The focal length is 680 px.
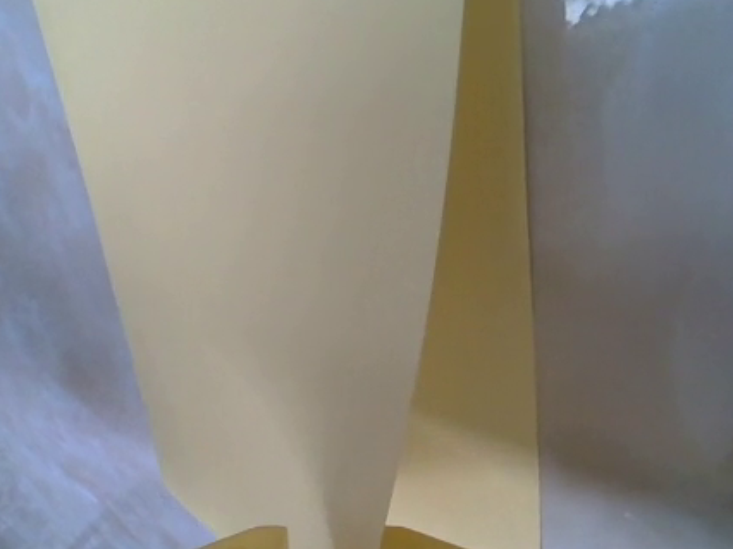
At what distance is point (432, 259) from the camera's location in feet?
0.312

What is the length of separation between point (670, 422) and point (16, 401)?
23.7 centimetres

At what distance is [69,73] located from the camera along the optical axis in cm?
13.1

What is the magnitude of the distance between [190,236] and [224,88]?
0.110 feet

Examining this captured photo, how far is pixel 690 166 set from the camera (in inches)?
2.79

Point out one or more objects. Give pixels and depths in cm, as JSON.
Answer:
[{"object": "paper", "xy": [276, 191], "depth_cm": 10.8}]

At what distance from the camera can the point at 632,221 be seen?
0.077m

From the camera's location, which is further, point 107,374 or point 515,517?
point 107,374

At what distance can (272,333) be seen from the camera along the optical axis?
0.125 metres

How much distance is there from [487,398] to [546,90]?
0.045m

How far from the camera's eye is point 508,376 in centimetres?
9.7

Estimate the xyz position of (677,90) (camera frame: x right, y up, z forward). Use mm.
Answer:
(30, 18, 69)

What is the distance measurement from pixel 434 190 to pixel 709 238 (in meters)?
0.033

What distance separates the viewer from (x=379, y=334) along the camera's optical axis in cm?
10.8

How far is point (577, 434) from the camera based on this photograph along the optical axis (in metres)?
0.094

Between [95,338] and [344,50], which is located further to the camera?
[95,338]

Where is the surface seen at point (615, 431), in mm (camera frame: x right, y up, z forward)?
(32, -21, 89)
